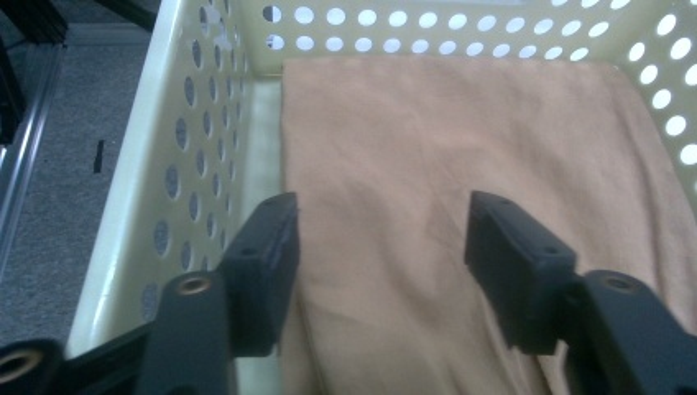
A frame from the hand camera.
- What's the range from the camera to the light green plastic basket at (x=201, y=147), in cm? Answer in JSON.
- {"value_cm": 11.1}
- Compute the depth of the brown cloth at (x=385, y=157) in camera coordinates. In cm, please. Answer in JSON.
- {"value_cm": 16.4}
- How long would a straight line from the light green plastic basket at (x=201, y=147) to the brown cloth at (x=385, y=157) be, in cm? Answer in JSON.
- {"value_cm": 8.2}
